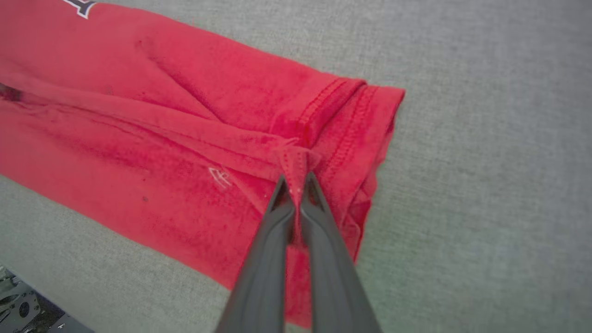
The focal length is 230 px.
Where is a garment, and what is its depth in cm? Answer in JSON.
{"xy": [161, 119], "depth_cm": 13.8}
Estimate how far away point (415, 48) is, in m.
0.129
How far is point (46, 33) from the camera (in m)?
0.179
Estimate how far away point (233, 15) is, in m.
0.154
